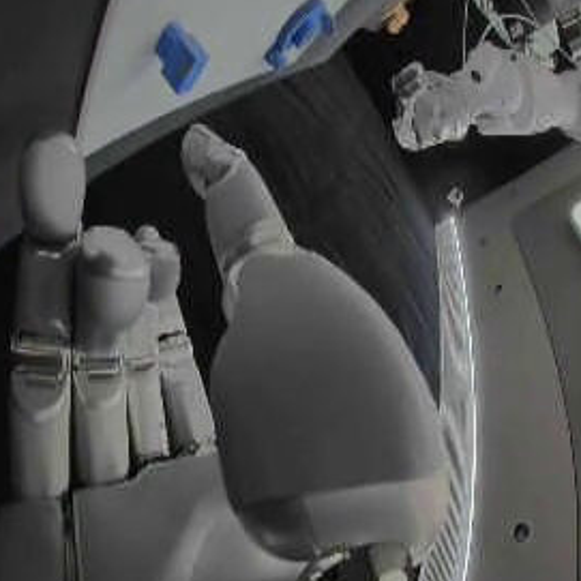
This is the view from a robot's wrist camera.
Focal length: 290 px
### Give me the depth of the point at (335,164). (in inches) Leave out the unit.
57.8

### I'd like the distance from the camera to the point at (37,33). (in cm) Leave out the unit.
6.1

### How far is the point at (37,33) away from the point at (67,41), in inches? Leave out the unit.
0.7

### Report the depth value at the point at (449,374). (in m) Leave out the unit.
1.941

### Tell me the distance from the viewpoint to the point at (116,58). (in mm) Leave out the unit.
105

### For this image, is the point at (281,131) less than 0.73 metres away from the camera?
No

